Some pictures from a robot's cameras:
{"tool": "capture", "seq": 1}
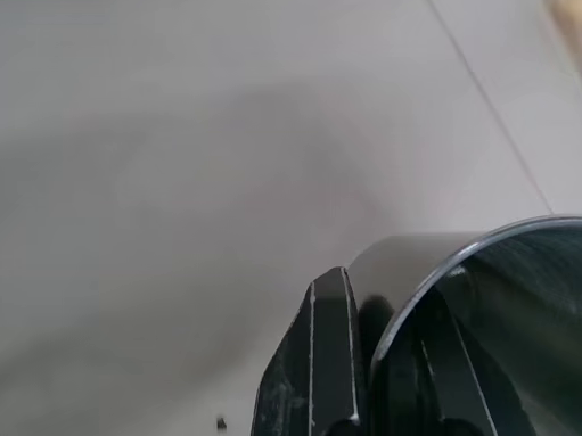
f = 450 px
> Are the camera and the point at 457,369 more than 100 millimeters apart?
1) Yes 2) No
2)
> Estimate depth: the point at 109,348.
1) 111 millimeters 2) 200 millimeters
1)
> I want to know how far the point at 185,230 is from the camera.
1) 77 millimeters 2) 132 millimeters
2)
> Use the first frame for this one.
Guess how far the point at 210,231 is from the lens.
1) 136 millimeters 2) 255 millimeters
1)
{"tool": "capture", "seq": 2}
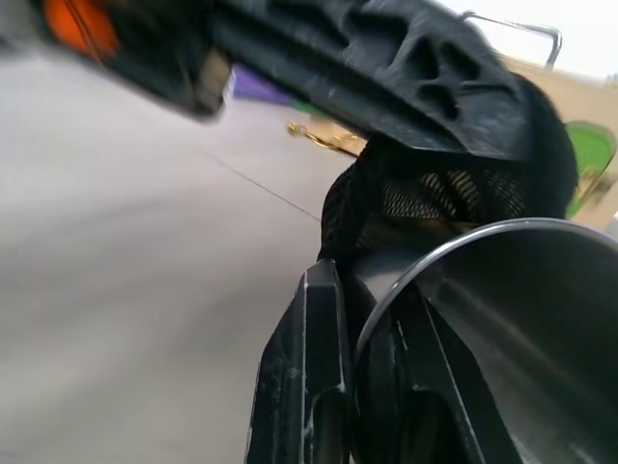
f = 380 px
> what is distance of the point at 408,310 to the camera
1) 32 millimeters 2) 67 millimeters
2)
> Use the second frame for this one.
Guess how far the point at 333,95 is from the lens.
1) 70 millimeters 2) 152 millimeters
1)
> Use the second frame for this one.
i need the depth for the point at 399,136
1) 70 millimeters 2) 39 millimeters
1)
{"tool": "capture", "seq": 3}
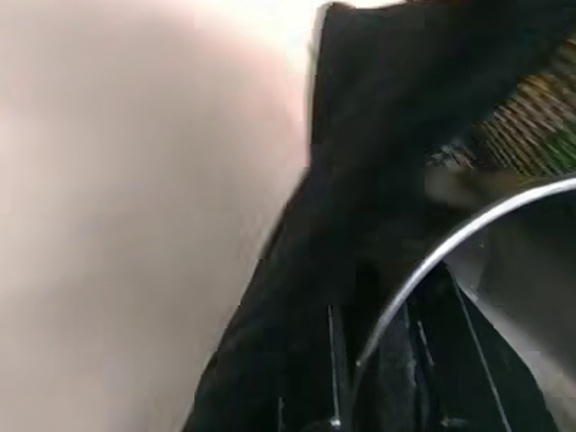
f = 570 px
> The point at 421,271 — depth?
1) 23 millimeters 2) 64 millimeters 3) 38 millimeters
2)
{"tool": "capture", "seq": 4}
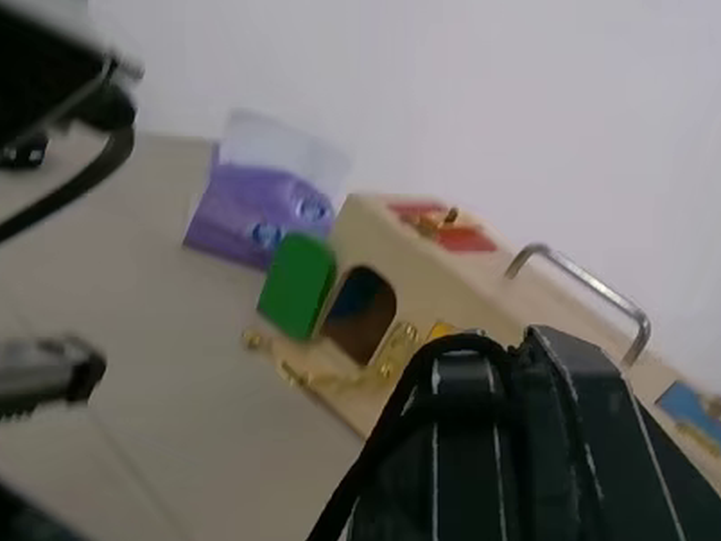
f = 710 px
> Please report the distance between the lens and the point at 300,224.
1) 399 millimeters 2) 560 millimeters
2)
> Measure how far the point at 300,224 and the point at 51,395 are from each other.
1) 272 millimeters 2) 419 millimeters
2)
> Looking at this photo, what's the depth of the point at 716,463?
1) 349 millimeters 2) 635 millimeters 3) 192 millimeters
1)
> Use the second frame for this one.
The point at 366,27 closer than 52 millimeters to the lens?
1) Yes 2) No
2)
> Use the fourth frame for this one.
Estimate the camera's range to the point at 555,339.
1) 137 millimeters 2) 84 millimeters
2)
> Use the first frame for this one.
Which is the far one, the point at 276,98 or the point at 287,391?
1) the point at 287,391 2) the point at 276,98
2)
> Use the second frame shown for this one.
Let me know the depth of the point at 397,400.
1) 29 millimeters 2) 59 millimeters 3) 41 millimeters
2)
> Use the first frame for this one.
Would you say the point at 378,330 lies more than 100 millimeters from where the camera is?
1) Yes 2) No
2)
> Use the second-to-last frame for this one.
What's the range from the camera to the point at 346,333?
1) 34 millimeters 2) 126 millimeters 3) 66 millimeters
3)
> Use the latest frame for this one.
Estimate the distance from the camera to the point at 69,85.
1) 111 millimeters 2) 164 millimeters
1)
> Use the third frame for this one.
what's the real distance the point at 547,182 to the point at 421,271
17 millimeters
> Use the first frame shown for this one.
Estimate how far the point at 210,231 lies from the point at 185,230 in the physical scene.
7 millimeters
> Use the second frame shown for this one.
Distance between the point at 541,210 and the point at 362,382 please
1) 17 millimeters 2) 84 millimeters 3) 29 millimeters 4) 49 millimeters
4)
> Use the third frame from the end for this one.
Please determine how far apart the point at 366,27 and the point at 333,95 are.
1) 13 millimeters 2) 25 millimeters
1)
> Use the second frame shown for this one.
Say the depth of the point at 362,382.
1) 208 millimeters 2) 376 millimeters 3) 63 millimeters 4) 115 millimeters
3)
